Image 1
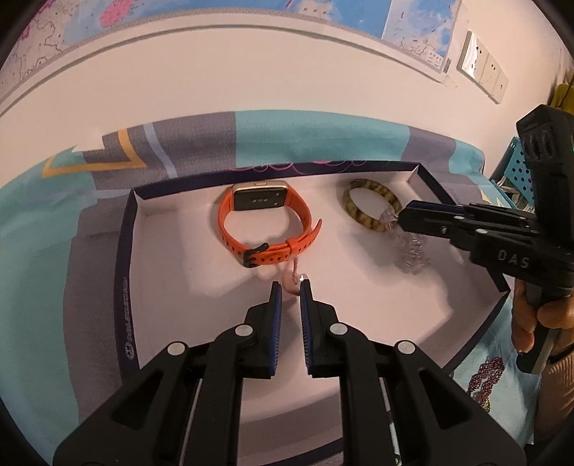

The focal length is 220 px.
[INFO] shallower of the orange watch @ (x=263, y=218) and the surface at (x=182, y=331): the surface at (x=182, y=331)
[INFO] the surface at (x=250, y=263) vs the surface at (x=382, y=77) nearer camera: the surface at (x=250, y=263)
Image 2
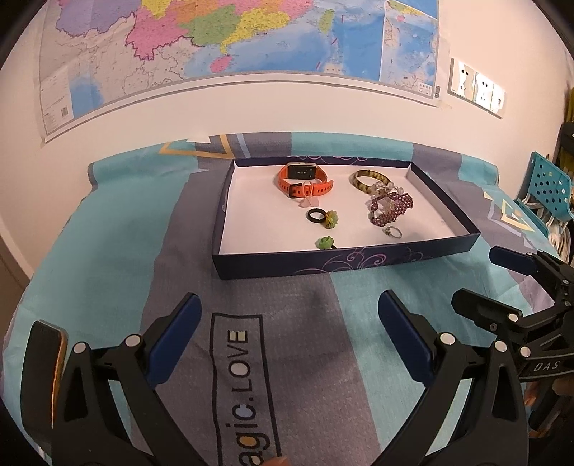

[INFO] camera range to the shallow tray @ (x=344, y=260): 7.2 inches
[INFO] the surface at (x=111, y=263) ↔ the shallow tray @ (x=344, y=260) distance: 9.6 inches
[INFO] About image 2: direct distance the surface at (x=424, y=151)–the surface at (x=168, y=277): 19.8 inches
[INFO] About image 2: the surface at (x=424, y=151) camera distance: 15.3 inches
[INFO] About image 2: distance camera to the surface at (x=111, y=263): 7.2 inches
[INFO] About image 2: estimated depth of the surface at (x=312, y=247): 8.4 inches
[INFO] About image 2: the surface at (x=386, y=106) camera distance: 13.5 inches
